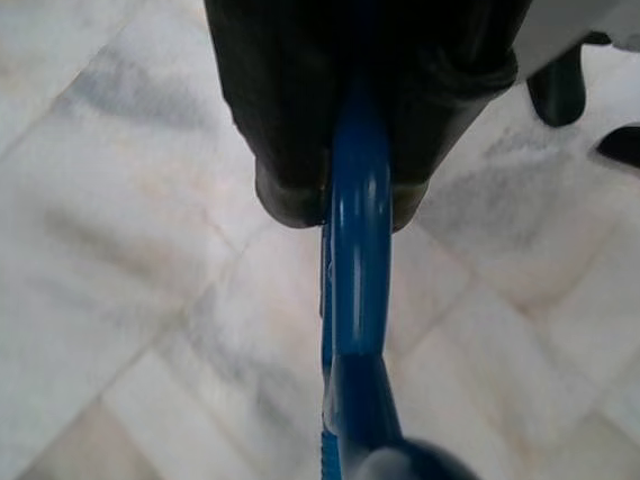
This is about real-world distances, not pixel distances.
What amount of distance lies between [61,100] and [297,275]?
439 millimetres

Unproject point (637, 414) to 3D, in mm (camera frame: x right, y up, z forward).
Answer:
(500, -275, 684)

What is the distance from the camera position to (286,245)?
2.203 ft

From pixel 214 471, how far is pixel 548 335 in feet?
1.863

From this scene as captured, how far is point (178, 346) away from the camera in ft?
2.272

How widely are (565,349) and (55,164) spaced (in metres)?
0.825

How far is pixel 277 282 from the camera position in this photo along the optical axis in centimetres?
67.6

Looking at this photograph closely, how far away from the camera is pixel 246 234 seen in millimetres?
675

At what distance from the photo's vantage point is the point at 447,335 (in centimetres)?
67.9

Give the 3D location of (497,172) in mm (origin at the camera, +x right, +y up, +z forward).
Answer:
(262, 100, 658)

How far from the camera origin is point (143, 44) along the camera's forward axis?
2.166ft

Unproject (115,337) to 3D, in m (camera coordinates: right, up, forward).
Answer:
(-0.318, -0.152, 0.698)

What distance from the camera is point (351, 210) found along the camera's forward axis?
2.48 inches

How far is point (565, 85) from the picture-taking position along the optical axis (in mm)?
624

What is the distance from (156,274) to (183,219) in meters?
0.095

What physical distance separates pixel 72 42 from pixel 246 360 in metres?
0.538

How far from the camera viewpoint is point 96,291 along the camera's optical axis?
2.280ft

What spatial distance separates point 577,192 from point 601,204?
0.040 m
